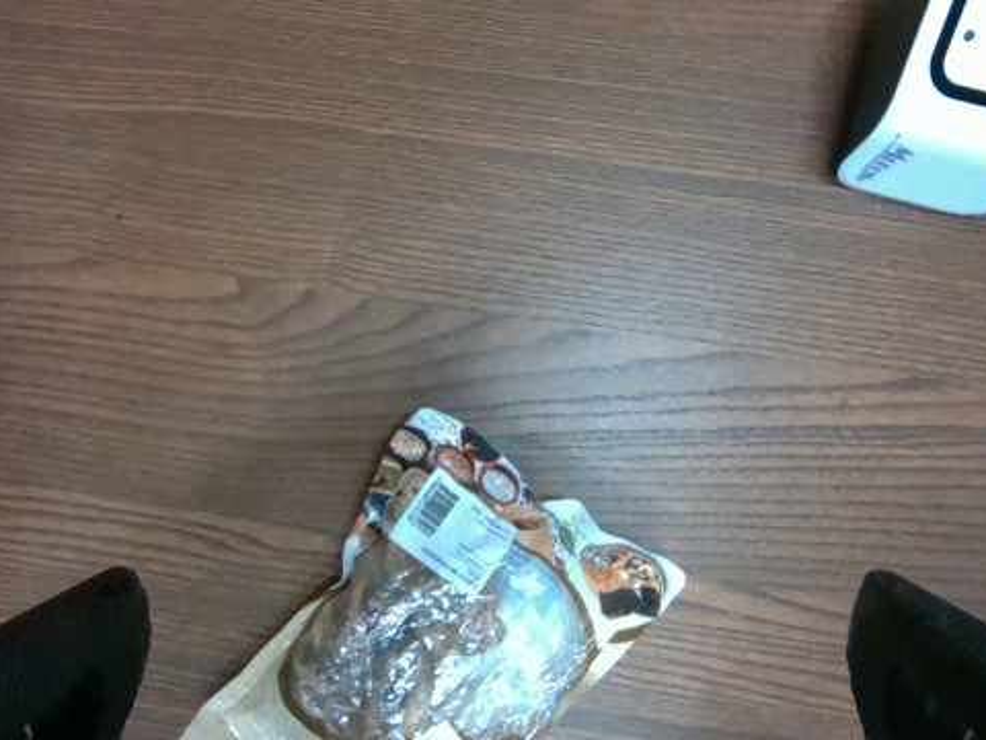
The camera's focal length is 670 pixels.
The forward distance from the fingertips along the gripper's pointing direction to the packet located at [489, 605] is 15.8 cm.
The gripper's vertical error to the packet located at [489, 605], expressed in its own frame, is 15.9 cm down.
